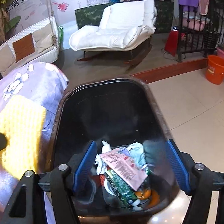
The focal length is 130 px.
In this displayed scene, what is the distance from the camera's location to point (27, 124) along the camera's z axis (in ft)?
0.370

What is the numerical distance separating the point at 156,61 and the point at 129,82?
3.749ft

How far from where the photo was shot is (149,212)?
112 millimetres

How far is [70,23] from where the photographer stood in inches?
78.00

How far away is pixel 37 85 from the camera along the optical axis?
299 mm

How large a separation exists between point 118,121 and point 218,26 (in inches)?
78.18

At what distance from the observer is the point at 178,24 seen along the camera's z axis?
1.864m

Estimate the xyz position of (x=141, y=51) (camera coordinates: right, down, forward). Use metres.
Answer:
(0.312, -0.690, 1.304)

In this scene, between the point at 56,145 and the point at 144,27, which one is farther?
the point at 144,27

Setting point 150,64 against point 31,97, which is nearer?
point 31,97

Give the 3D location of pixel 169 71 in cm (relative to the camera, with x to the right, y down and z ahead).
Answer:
(59.5, -43.1, 120.2)

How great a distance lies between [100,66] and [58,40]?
675 millimetres

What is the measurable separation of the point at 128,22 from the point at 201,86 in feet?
3.904

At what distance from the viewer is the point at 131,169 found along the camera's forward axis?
0.324 metres

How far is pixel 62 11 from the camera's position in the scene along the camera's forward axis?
1.736 metres

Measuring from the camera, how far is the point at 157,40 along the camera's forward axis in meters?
1.764

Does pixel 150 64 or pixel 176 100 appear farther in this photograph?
pixel 150 64

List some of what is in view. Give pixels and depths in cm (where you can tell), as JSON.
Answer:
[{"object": "pink snack wrapper", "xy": [124, 167], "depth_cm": 31.7}, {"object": "net", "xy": [17, 129]}, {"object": "bin", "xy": [67, 108], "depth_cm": 28.6}]
